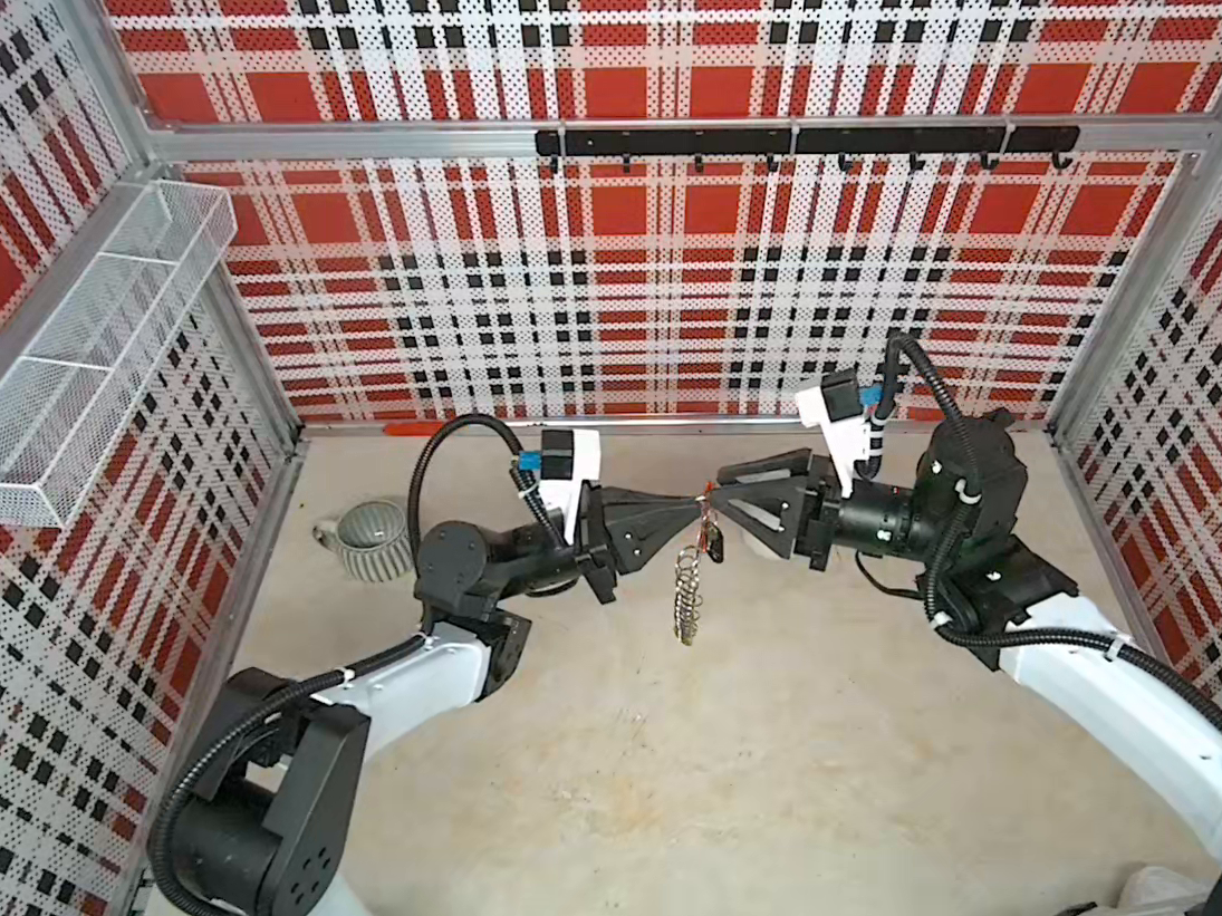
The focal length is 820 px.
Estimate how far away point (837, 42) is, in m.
0.863
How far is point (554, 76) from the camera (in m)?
0.890
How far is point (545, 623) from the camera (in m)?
1.024
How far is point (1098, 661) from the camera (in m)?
0.518
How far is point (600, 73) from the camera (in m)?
0.886
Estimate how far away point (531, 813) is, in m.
0.872
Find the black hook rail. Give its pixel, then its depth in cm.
(698, 146), 91.0 cm
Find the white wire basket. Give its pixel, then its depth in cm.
(180, 231), 91.2 cm
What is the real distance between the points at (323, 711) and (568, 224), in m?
0.742
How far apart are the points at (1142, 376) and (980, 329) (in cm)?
21.6
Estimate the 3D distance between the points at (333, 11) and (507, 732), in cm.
78.9
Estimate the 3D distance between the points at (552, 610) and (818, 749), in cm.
36.4
